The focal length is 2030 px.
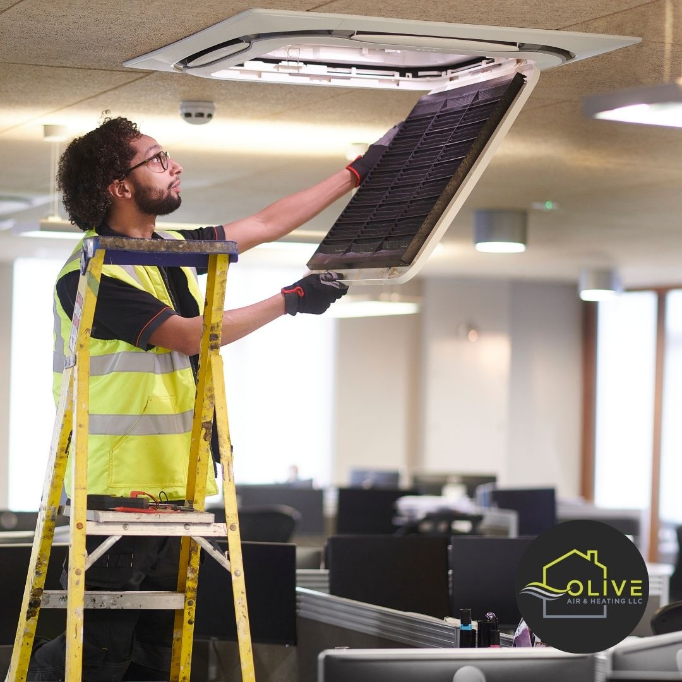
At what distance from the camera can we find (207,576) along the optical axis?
6.49 meters

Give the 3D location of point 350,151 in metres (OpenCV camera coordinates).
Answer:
(0.04, -0.88, 9.47)

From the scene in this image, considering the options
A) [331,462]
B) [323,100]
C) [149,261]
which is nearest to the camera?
[149,261]

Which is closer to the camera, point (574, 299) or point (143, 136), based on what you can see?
point (143, 136)

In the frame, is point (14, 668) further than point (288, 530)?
No

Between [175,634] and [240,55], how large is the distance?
192cm

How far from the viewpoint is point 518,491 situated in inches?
575

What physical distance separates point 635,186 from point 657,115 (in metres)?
6.05

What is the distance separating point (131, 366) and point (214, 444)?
0.48m

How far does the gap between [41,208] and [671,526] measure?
9.55 meters

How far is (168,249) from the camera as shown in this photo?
13.8 feet

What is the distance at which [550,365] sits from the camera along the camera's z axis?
21354mm

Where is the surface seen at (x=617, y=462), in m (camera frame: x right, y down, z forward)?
(2.90, 1.27, 21.28)

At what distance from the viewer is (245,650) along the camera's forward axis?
420 centimetres

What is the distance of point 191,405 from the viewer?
16.3ft

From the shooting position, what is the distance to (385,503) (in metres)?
14.7

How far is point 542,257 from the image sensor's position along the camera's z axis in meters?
16.8

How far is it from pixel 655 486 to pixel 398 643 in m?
15.3

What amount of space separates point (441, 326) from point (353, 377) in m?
1.02

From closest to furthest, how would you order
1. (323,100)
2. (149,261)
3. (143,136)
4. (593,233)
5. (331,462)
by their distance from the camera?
(149,261) → (143,136) → (323,100) → (593,233) → (331,462)

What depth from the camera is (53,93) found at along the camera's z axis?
772 centimetres

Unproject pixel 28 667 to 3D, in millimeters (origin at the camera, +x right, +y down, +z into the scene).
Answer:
(-749, 783, 4872)

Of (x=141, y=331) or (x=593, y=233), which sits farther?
(x=593, y=233)
